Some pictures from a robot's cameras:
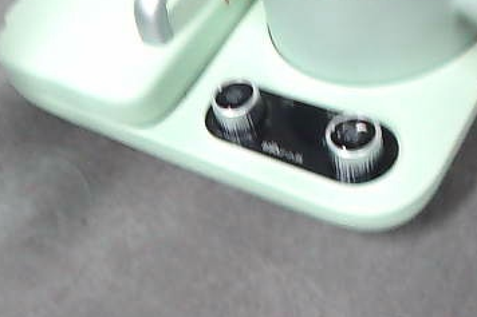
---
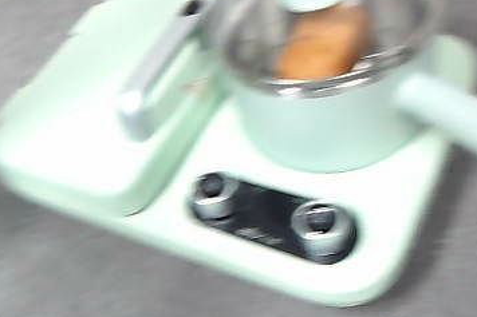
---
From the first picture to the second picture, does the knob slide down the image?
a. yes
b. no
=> a. yes
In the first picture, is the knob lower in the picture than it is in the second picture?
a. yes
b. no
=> b. no
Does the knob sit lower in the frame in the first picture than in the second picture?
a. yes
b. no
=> b. no
